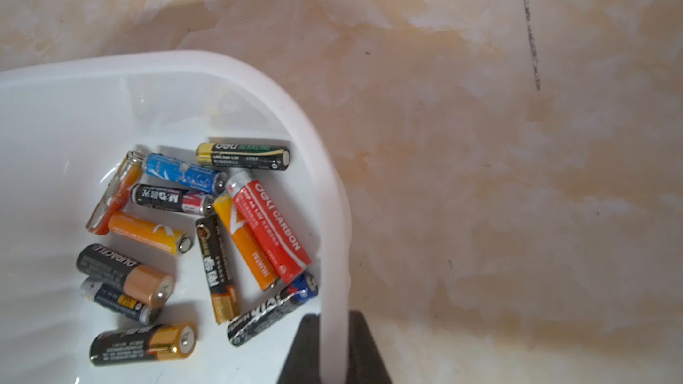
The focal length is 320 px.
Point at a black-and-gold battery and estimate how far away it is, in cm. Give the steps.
Location: (158, 341)
Opposite edges: (90, 349), (196, 339)
Apparent size = sqrt((196 - 90)**2 + (349 - 339)**2) = 106 px
True size ~ 5.0 cm
Distance from the camera = focal length * true size / apparent size = 320 * 5.0 / 106 = 15.1 cm
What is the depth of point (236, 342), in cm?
13.7
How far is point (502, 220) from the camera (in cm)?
12.2
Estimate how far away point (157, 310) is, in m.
0.148
